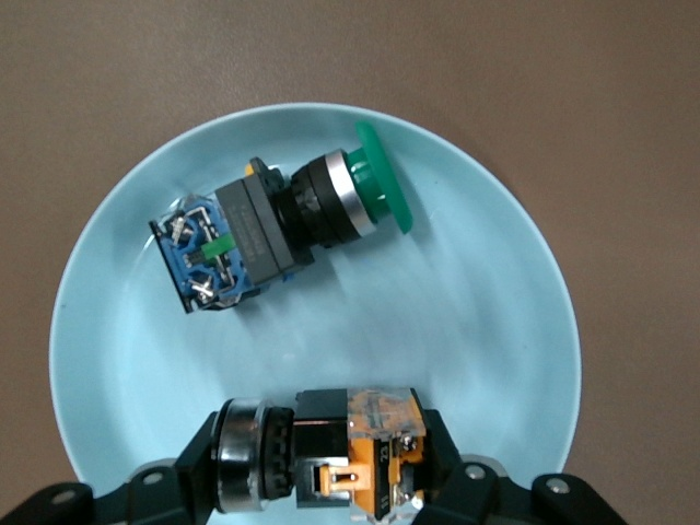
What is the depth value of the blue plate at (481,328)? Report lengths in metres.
0.156 m, roughly.
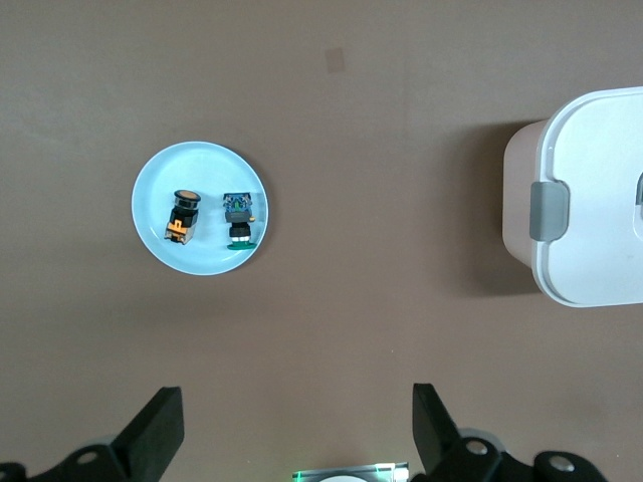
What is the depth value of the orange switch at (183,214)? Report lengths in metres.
0.514 m, roughly.
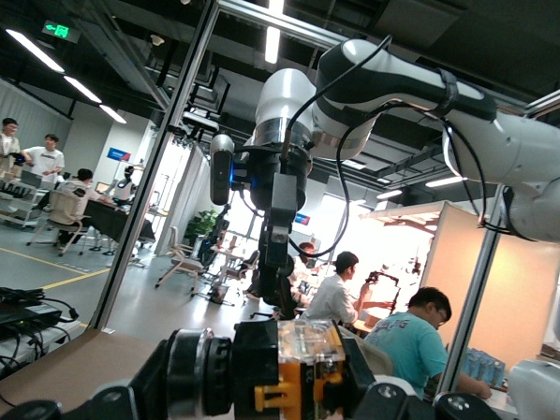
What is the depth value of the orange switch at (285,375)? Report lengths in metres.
0.123 m, roughly.
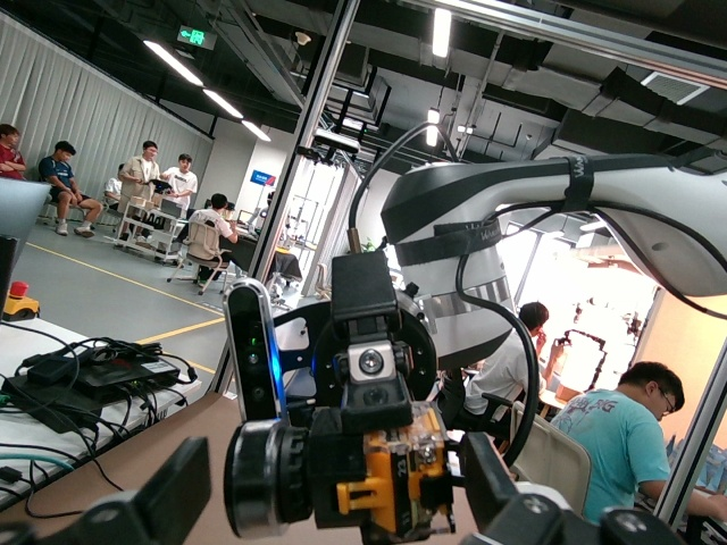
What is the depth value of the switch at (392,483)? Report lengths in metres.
0.145 m, roughly.
